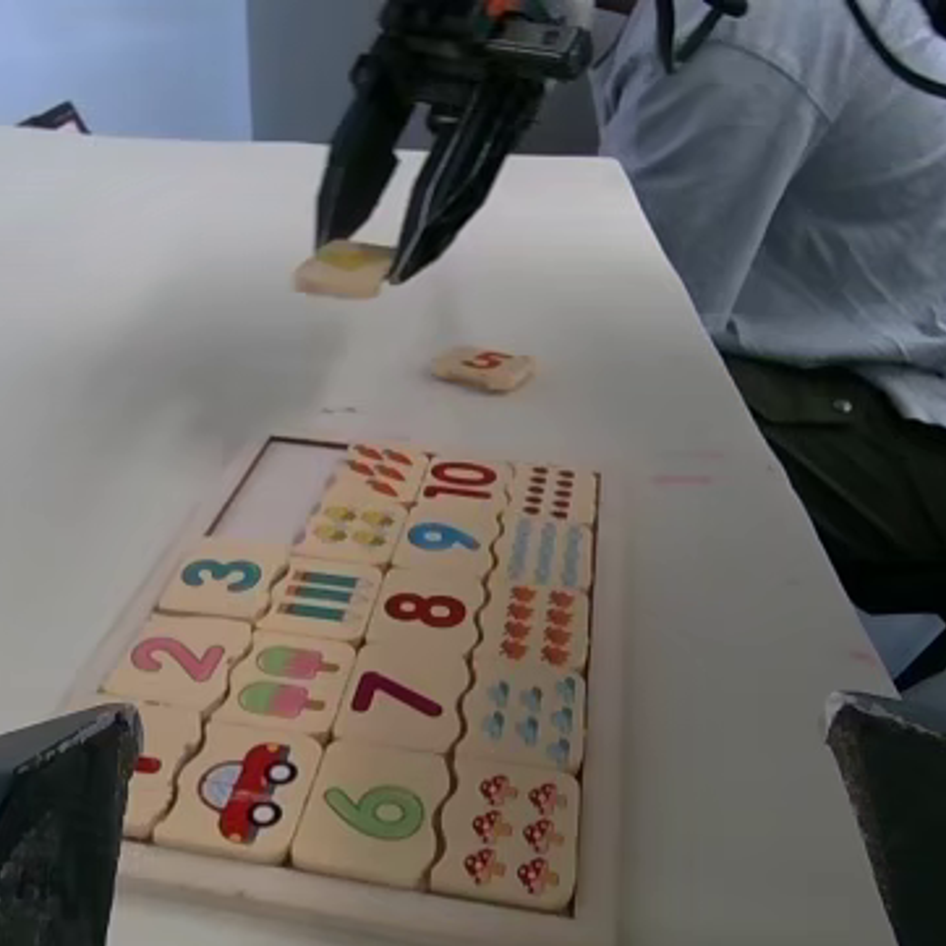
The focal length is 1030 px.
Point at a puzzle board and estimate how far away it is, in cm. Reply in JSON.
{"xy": [369, 654], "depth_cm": 25.5}
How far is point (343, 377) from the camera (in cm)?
40.3
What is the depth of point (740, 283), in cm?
89.1
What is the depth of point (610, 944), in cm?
19.2
